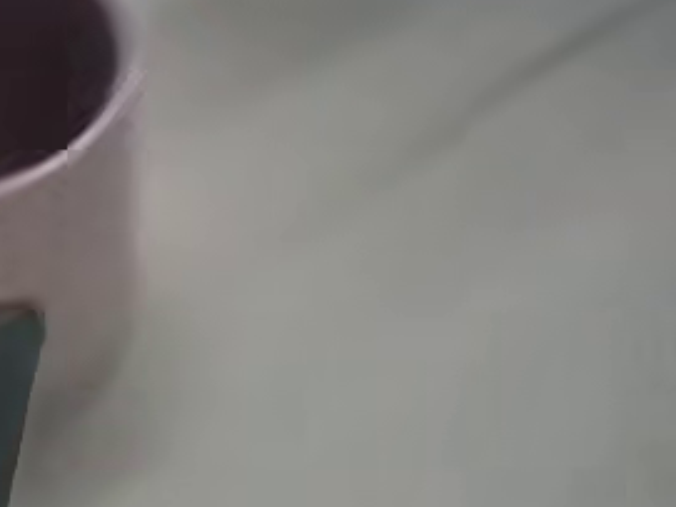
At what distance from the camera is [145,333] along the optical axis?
27.1 centimetres

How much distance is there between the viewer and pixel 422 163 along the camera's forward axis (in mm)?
318

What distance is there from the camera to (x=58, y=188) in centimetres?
19.6

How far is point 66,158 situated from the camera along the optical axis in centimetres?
19.2

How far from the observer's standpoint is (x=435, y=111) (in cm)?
33.2

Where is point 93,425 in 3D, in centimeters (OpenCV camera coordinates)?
(-6.4, 4.5, 25.5)

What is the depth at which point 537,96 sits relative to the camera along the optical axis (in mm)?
341

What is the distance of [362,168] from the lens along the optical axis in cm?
31.4

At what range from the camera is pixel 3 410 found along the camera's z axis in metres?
0.089

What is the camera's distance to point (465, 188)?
315 millimetres
